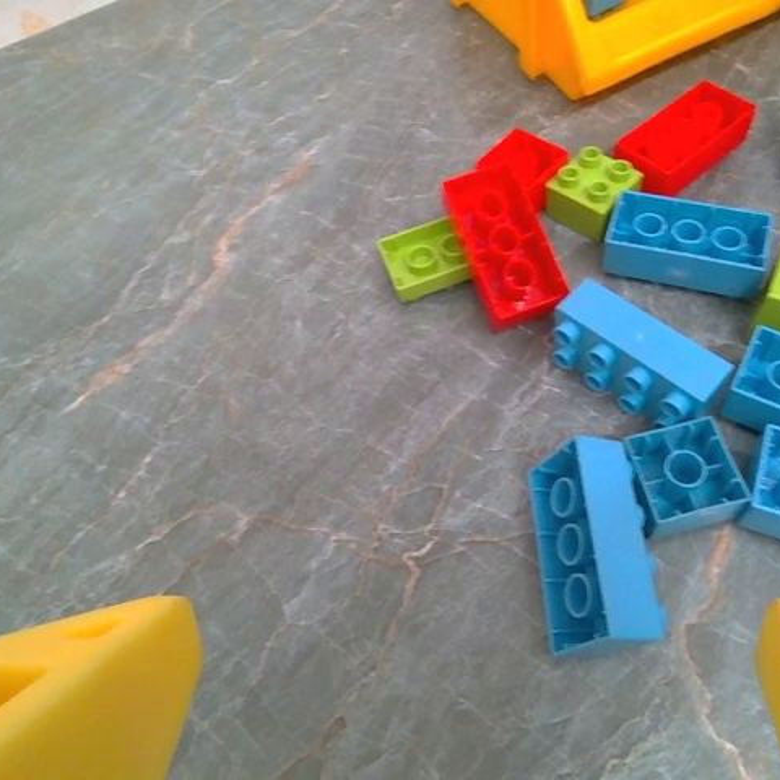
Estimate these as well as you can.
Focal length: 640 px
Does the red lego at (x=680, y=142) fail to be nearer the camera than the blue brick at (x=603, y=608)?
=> yes
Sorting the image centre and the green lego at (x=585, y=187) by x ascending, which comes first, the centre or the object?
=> the centre
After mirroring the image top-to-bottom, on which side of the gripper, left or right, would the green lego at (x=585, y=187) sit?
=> right
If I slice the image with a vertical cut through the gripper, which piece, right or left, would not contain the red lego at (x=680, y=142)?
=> left
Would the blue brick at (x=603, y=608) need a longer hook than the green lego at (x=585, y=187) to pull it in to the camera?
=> no
